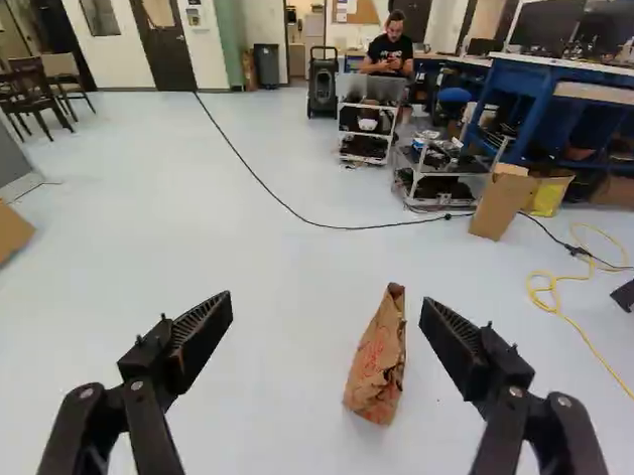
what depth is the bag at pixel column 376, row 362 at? 0.73 m.
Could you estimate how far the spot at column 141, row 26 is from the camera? 4.75 m.
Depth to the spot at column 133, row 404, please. 0.09 m.
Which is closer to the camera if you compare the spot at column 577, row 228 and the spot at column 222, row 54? The spot at column 577, row 228.
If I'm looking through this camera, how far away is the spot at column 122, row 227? 1.66 m.
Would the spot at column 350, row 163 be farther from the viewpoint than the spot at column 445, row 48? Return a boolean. False
